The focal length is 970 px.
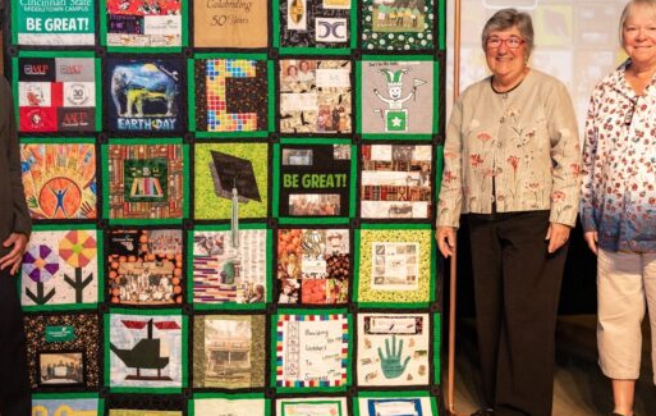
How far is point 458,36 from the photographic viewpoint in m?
3.32

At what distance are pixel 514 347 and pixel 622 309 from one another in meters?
0.38

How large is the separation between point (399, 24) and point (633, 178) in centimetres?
97

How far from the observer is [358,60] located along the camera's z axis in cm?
337

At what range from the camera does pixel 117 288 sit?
3.35 m

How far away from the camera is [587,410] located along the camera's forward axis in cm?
367

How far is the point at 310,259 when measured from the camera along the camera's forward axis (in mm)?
3399

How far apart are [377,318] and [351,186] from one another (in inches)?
18.8

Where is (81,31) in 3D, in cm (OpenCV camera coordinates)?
(-83, -60, 329)

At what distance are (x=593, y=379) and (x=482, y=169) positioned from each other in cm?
137

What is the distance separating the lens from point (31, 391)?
3.25 m

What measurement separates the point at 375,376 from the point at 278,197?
725 millimetres

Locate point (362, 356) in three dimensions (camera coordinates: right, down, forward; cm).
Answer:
(12, 53, 343)

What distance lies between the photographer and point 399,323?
344 cm

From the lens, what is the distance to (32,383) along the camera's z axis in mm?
3336

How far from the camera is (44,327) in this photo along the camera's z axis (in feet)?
10.9

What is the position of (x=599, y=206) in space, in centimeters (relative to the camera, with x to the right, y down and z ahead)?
(91, 0, 321)

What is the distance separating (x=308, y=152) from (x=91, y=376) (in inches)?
42.0
